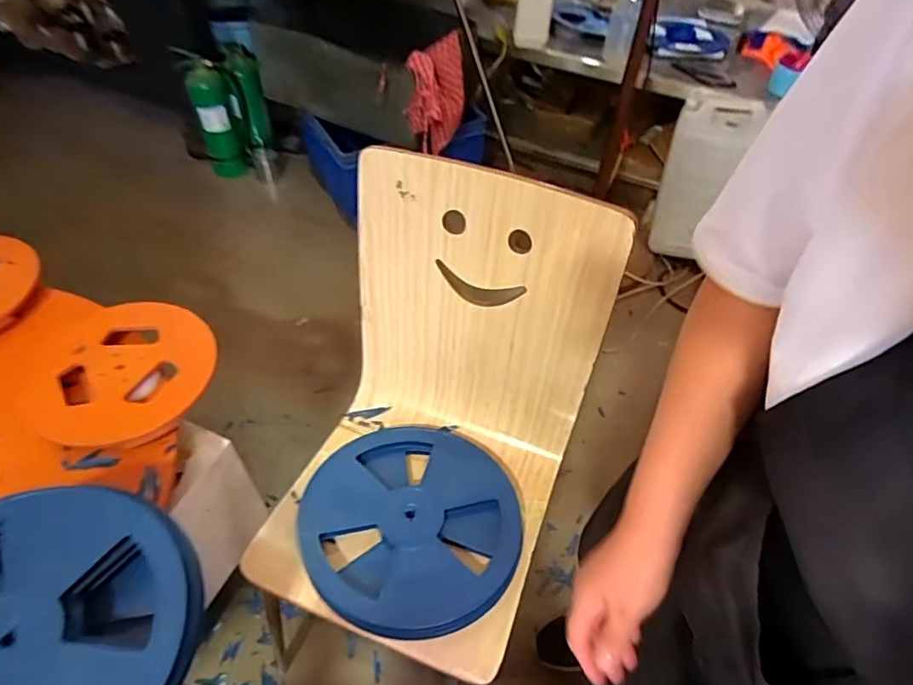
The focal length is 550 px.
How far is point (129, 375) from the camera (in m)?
0.821
